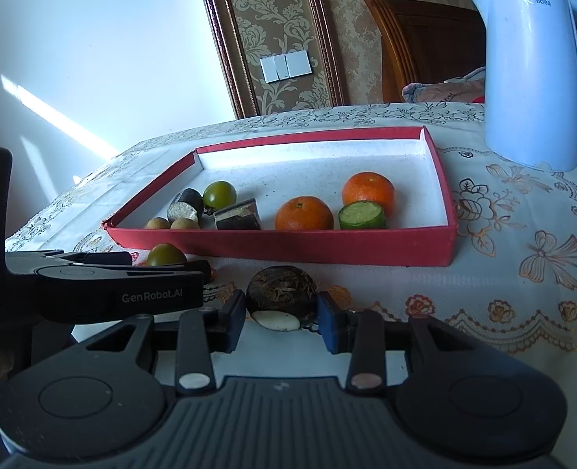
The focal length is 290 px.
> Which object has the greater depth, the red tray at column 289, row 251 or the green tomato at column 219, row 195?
the green tomato
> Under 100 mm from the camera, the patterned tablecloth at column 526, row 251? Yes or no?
no
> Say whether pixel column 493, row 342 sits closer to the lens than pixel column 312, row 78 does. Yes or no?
yes
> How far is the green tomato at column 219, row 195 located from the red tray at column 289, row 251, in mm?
112 mm
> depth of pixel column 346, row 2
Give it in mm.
876 mm
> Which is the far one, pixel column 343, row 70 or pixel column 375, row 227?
pixel column 343, row 70
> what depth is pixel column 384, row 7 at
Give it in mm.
868 mm
